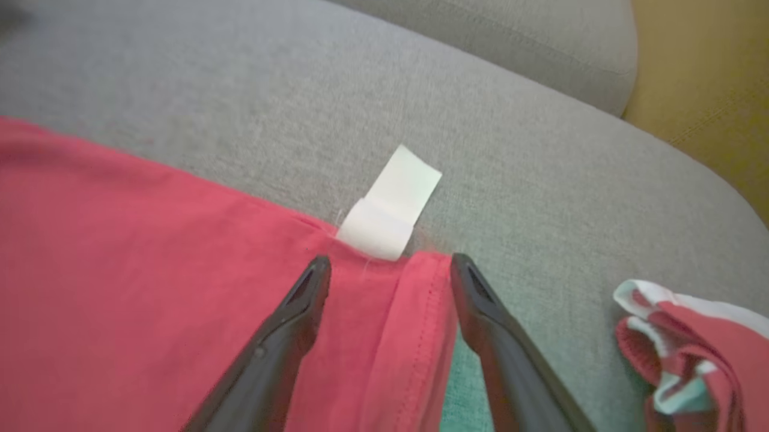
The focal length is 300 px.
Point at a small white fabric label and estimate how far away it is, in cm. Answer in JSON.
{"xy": [377, 225], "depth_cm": 12.0}
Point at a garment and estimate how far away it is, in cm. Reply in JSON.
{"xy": [153, 260], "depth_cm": 10.2}
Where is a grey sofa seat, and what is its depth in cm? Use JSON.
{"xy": [268, 93], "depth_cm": 14.5}
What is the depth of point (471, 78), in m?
0.194
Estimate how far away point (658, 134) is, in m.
0.336
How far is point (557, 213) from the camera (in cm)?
15.5
